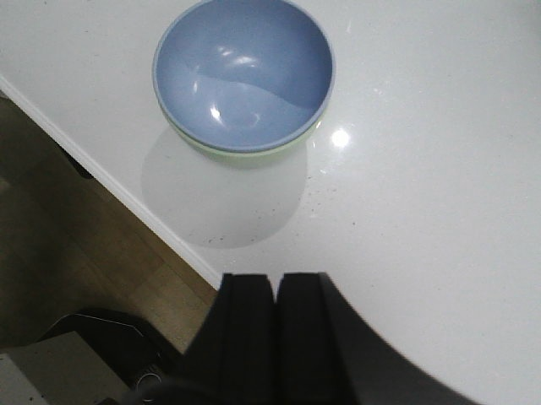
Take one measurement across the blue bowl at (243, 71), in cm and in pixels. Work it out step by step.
Real span ≈ 13.2 cm
Opposite edges: (153, 76), (333, 76)
Apparent span = 333 - 153 = 180 px
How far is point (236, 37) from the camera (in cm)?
35.3
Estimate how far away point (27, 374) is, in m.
0.654
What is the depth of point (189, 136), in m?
0.294
